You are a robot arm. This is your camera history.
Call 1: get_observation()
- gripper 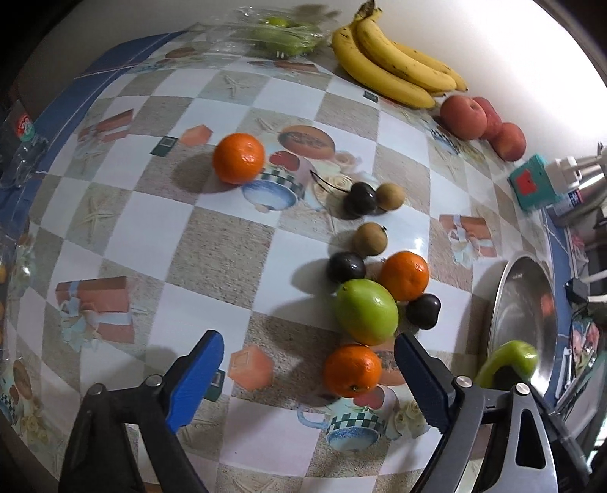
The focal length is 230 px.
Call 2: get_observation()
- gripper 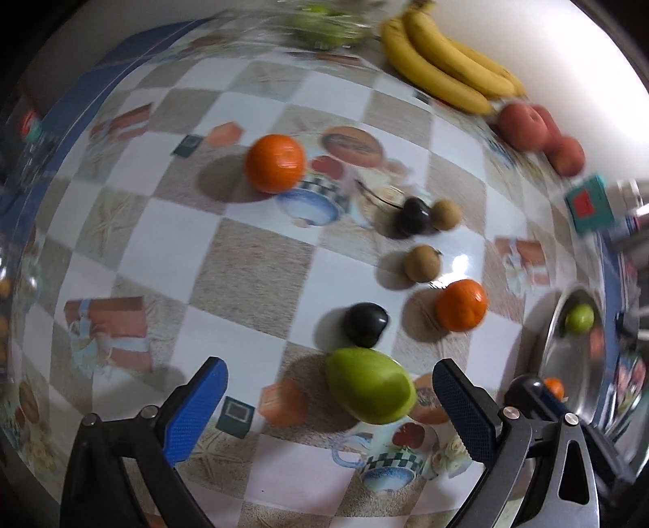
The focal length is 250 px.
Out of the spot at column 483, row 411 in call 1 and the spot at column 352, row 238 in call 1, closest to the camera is the spot at column 483, row 411 in call 1.
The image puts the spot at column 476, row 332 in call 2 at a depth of 169 mm.
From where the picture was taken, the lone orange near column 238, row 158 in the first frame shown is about 143 mm away.
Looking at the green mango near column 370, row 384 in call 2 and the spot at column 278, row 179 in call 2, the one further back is the spot at column 278, row 179 in call 2.
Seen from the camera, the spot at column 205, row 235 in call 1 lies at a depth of 158 mm.
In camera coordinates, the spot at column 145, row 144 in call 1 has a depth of 162 mm.
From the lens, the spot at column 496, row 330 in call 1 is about 194 mm away.
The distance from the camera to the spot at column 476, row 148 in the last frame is 204 mm.
